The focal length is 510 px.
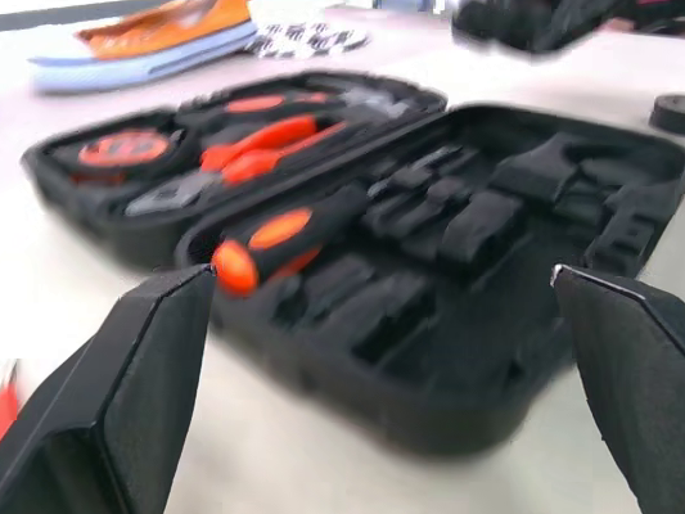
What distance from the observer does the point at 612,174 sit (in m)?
0.26

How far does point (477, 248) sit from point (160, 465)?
154 mm

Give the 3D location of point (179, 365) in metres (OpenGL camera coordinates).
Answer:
(-0.026, -0.017, -0.082)

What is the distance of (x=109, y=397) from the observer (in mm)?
61

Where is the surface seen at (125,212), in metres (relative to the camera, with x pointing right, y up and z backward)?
(-0.095, 0.019, -0.222)

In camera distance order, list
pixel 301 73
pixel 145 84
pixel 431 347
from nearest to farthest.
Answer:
pixel 431 347, pixel 301 73, pixel 145 84

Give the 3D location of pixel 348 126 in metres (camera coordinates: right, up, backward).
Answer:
(0.004, 0.074, -0.287)

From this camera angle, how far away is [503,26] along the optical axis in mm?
266

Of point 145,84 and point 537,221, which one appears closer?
point 537,221

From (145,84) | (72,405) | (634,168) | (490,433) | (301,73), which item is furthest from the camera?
(145,84)

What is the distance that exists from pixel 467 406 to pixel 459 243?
0.289ft

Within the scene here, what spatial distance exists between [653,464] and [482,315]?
10.9cm

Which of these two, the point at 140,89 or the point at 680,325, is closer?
the point at 680,325

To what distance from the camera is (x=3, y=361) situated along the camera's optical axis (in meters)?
0.17

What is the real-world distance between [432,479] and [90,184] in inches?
8.25

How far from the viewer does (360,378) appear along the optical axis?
0.446 feet

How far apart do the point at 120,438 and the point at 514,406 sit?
100 millimetres

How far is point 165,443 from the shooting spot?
0.07 meters

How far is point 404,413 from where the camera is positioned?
0.13 metres

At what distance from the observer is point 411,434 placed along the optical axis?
133 millimetres

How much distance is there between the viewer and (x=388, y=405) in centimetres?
13.2

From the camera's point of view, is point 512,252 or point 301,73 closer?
point 512,252

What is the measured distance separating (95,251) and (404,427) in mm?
171
